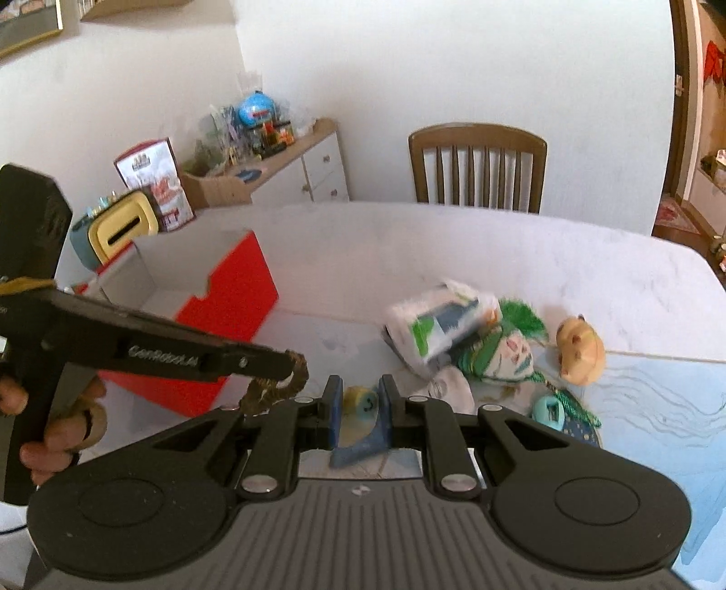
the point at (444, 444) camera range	70 mm
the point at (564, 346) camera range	280 mm
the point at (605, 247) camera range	420 mm
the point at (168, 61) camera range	744 mm
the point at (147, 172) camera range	634 mm
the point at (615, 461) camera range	51 mm
